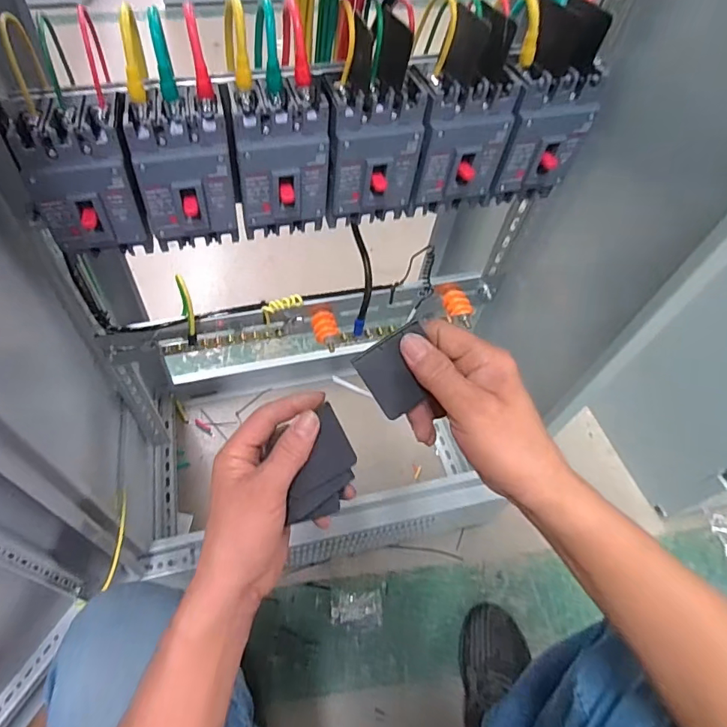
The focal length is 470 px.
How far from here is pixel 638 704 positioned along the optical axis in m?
0.44

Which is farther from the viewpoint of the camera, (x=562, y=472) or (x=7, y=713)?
(x=7, y=713)

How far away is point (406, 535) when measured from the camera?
3.056 ft

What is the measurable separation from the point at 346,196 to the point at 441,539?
72.4 centimetres

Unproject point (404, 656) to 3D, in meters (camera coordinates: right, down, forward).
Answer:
(0.050, 0.446, 0.847)

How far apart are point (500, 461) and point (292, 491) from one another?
147 millimetres

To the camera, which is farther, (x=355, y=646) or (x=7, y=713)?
(x=355, y=646)

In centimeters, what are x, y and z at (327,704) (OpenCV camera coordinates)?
(-6.8, 49.6, 79.8)

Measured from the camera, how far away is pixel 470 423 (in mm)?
331

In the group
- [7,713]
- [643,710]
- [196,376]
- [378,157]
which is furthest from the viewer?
[196,376]

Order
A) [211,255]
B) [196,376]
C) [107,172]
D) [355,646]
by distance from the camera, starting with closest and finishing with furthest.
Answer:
1. [107,172]
2. [355,646]
3. [196,376]
4. [211,255]

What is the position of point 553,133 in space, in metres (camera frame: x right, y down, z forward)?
(0.164, -0.208, 0.419)

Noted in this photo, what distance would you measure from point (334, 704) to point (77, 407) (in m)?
0.59

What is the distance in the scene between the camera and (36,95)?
30.6cm

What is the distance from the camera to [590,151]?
0.56m

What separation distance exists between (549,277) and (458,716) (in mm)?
651

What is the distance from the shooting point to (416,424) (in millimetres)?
371

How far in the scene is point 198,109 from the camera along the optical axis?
33.1cm

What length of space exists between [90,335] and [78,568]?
0.27 metres

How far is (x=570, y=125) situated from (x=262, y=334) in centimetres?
42.6

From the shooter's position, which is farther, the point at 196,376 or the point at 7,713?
the point at 196,376

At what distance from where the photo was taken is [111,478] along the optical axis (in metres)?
0.63

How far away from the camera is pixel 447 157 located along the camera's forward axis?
0.41 metres
